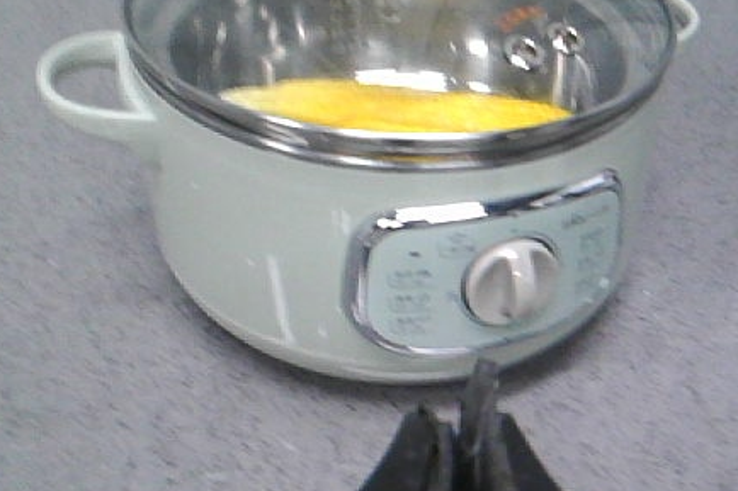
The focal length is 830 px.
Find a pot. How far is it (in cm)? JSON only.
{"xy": [373, 255], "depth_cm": 30.7}
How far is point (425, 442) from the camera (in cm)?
11.2
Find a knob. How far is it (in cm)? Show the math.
Location: (509, 284)
Opposite edges: (465, 294), (558, 268)
Size in the image = √((558 - 465)² + (294 - 268)²) = 97 px
Physical size ≈ 3.8 cm
Depth = focal length × physical size / size in the image = 830 × 3.8 / 97 = 32.5 cm
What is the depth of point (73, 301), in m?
0.418
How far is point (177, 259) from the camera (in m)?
0.372
